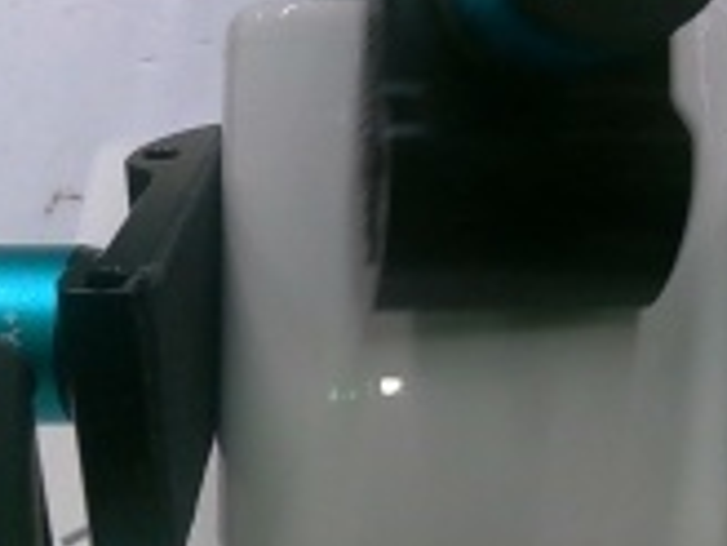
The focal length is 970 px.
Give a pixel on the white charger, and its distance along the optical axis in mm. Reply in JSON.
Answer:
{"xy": [480, 415], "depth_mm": 91}

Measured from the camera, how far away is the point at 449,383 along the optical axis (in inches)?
3.59

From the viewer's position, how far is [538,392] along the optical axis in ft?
0.30

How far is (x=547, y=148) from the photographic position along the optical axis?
79 millimetres

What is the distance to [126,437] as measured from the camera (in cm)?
7.9

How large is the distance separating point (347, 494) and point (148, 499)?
20 mm

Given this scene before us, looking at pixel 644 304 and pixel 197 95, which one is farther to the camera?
pixel 197 95

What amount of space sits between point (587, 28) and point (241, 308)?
0.04 meters

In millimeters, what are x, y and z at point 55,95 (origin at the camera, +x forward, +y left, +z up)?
(312, 100, 58)

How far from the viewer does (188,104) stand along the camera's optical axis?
300 mm

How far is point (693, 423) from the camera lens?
90 mm

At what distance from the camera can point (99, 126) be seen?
0.998ft

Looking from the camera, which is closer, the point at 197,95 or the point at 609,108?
the point at 609,108

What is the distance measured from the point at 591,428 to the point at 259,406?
0.03 metres

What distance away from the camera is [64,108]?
310 mm

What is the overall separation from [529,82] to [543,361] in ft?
0.09

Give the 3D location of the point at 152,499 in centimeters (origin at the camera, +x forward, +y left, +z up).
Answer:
(8.1, 1.7, -1.8)
